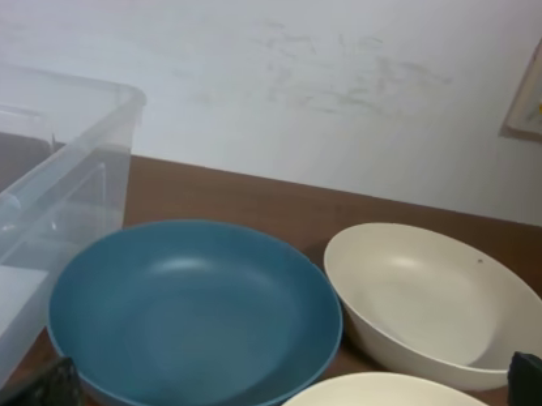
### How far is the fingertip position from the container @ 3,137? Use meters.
0.434 metres

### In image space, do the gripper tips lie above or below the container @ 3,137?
below

